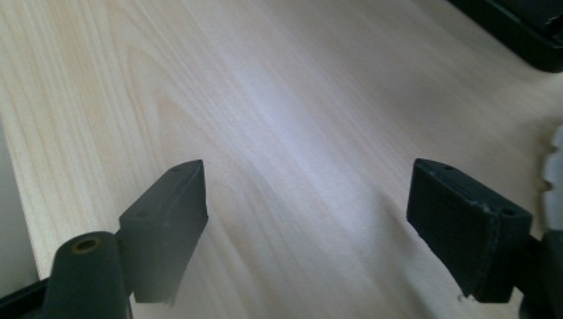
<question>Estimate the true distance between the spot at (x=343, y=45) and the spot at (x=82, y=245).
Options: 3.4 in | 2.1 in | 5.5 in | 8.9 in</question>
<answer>5.5 in</answer>
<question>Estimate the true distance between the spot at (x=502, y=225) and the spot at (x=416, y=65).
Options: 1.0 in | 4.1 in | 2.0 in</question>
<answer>4.1 in</answer>
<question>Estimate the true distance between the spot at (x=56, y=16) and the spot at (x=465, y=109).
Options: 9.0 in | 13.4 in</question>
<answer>9.0 in</answer>
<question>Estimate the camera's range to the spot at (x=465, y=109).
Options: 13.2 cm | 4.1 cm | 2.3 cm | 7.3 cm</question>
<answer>13.2 cm</answer>
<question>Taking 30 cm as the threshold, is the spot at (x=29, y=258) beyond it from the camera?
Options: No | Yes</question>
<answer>No</answer>
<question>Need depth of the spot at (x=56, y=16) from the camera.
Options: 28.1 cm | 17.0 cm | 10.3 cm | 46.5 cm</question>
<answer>17.0 cm</answer>
